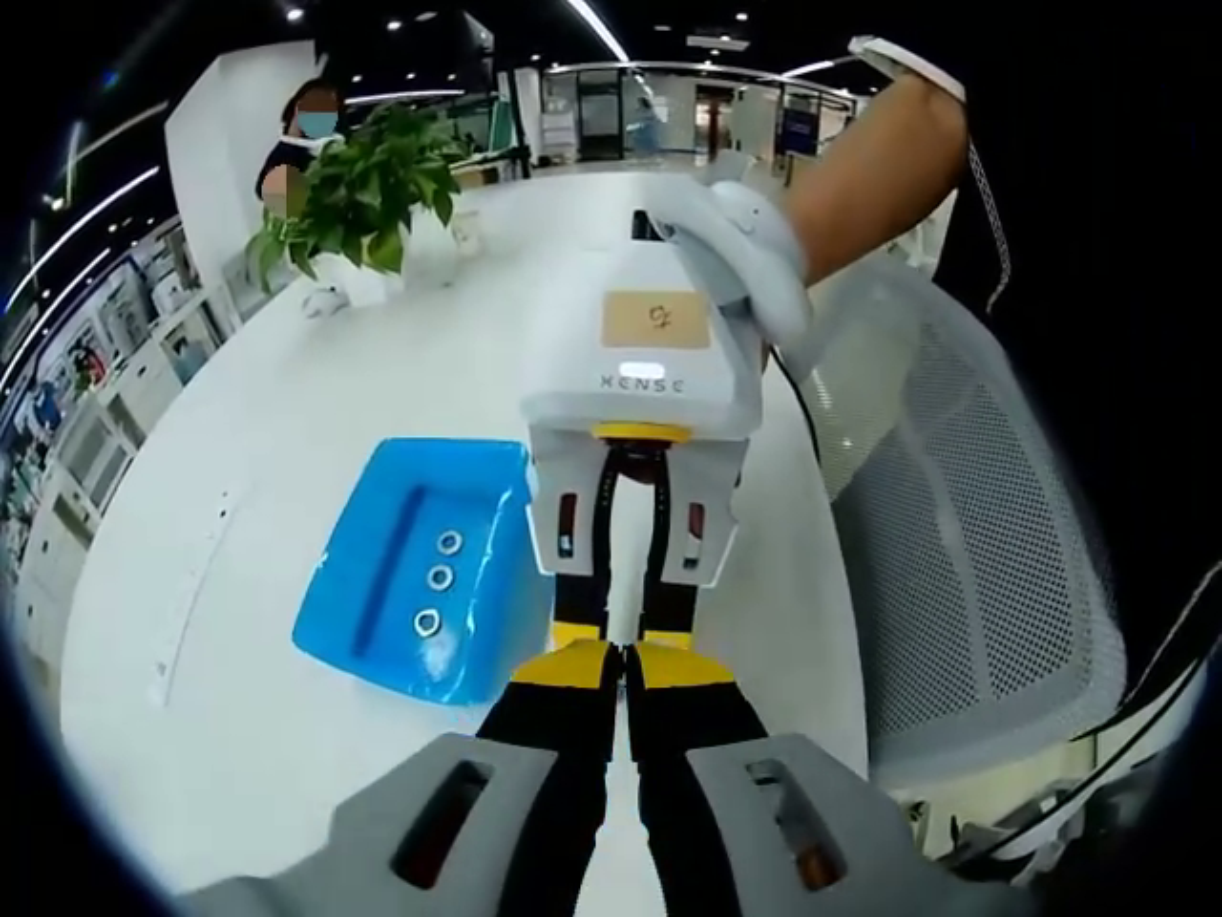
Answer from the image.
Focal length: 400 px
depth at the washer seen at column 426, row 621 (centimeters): 22.3
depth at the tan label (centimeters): 9.1
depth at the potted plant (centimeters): 36.0
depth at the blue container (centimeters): 28.1
